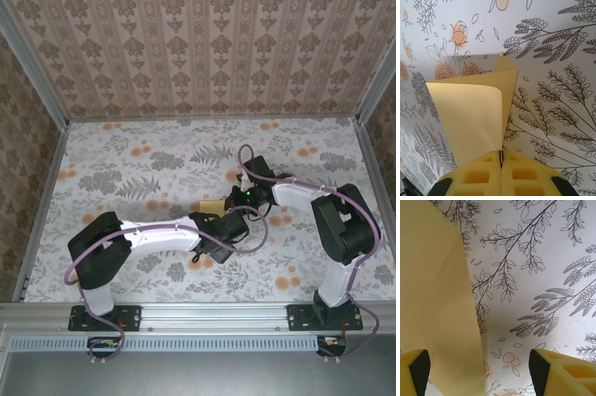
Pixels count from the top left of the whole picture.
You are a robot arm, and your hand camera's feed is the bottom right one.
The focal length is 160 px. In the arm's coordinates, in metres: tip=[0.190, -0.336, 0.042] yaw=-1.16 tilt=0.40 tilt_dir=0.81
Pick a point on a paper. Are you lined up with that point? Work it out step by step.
Paper: at (405, 281)
Going straight down, the gripper lands at: (484, 340)
Error right in the image ≈ -0.061 m
Error up in the image ≈ 0.045 m
Image right, in the arm's axes = (cos(yaw), sin(yaw)) = (cos(-1.16), sin(-1.16)) = (0.399, -0.917)
Image up, in the arm's axes = (-sin(yaw), cos(yaw)) = (0.917, 0.399)
Move = error right * image right + error up * image up = -0.061 * (0.399, -0.917) + 0.045 * (0.917, 0.399) = (0.017, 0.074) m
Goal = tip + move = (0.190, -0.336) + (0.017, 0.074) = (0.207, -0.262) m
Length of the move = sqrt(0.017^2 + 0.074^2) = 0.076 m
Lined up (within 0.02 m)? 0.076 >= 0.02, so no
